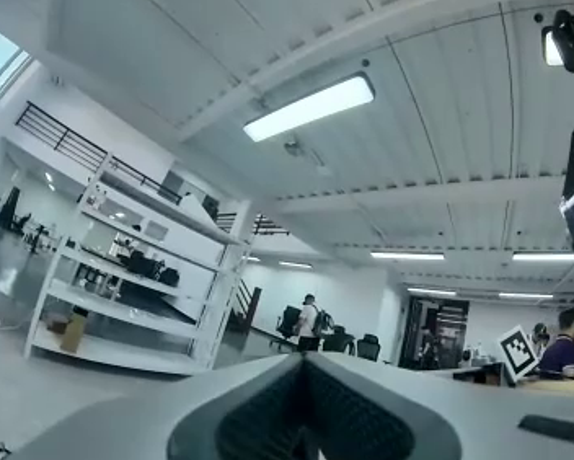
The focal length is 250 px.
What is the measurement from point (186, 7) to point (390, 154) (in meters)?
2.181

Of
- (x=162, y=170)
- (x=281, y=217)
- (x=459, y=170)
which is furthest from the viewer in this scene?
(x=162, y=170)

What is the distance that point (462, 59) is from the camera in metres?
1.188

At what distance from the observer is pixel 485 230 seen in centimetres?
299.6

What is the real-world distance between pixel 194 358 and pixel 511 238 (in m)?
4.893

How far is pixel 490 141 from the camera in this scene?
167.9 centimetres

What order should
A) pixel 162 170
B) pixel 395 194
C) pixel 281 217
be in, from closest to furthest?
pixel 395 194 → pixel 281 217 → pixel 162 170

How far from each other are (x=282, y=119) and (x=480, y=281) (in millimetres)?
5273

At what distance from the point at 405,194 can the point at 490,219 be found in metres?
1.328

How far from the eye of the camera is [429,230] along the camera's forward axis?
352.8cm

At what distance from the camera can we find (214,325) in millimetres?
3095

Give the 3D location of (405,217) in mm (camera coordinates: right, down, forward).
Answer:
(1739, -179, 3400)

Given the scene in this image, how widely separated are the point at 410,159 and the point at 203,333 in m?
3.234

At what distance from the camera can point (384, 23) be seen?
1.062m

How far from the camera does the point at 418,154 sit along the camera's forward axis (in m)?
2.156

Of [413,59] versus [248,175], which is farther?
[248,175]

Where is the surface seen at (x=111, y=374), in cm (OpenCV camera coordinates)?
(-176.9, 145.5, 198.0)

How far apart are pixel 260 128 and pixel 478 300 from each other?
5921 millimetres

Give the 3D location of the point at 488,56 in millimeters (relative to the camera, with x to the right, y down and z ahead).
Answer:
(1267, -1102, 1082)

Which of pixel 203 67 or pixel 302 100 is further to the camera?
pixel 203 67

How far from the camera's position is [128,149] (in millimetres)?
6983

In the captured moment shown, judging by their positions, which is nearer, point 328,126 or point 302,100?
point 302,100

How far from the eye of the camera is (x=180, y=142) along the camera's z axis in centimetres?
297.5
